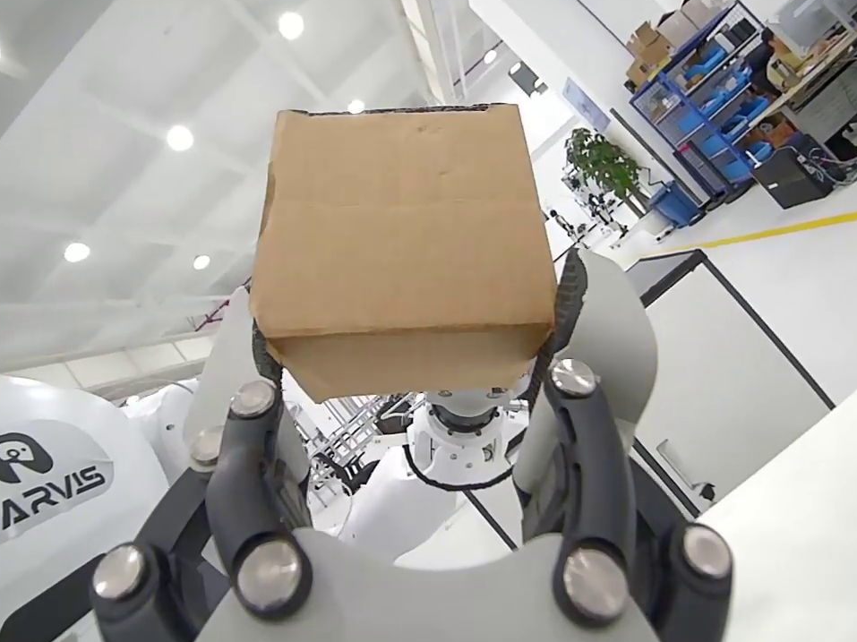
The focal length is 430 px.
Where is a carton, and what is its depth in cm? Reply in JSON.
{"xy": [403, 232], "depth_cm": 11.8}
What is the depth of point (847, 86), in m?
3.154
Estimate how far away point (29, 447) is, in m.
0.225
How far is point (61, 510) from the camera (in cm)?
21.4
